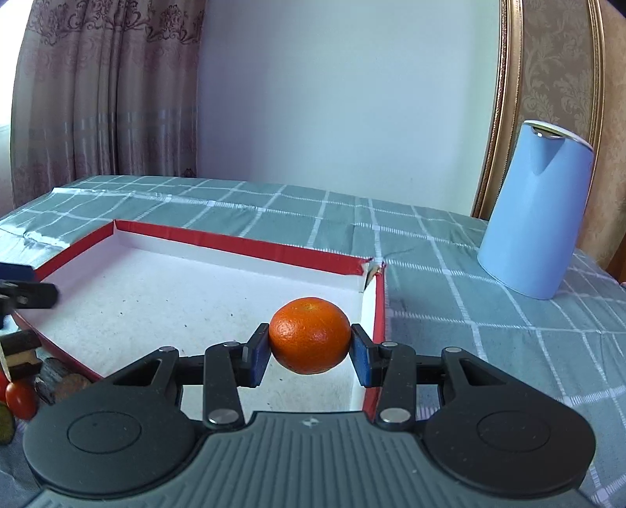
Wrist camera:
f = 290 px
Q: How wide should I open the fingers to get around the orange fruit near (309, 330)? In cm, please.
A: 3.5
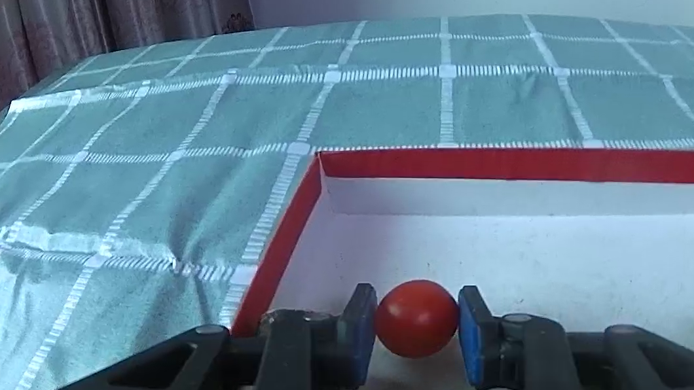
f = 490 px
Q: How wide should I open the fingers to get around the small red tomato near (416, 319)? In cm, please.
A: 2.5
